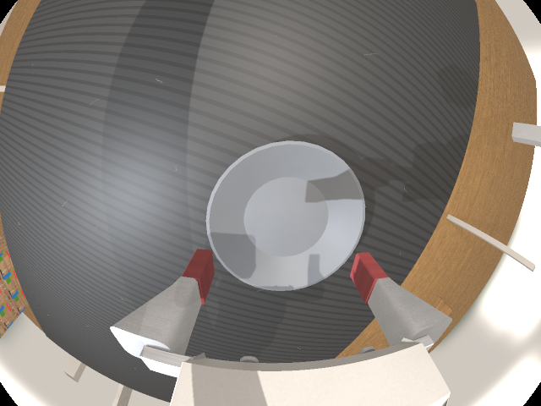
The lateral shift required before the jaws line up with the spot at pixel (181,261) is 11.2 cm to the left.
To center the spot at pixel (296,19) on the tool axis, the gripper moves 1.9 cm to the right and 20.5 cm up.
Along the gripper's pointing direction, the plate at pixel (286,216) lies ahead of the fingertips by 9.1 cm.
The arm brings its fingertips to the spot at pixel (179,5) by translating the gripper 10.5 cm to the left, 23.3 cm up and 9.0 cm forward.
